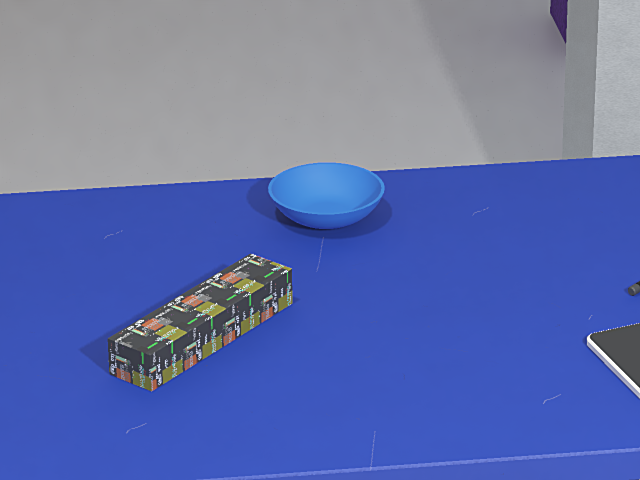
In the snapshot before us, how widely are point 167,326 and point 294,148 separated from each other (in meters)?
2.289

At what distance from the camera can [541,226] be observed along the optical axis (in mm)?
2507

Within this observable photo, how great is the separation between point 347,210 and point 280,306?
0.193 metres

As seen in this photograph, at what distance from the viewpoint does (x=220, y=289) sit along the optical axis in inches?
91.79

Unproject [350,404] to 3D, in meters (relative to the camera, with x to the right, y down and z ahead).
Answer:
(0.025, 0.134, 2.232)

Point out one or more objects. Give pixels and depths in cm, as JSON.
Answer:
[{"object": "box", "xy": [199, 322], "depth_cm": 228.1}]

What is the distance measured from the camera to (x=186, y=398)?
224.2cm

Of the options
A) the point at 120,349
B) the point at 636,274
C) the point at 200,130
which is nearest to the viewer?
the point at 120,349

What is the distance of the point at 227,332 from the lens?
2.314 metres

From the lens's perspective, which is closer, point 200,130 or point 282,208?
point 282,208

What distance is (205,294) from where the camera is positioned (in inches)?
91.49

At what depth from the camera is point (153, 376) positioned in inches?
88.46

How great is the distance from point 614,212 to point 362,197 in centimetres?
23.3

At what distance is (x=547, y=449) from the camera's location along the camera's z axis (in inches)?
85.37

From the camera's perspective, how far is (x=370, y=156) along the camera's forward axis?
4522 mm

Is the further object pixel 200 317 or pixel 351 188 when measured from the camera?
pixel 351 188

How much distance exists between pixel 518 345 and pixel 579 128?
1529mm

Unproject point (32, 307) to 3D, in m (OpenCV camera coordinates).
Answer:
(-0.249, 0.058, 2.380)
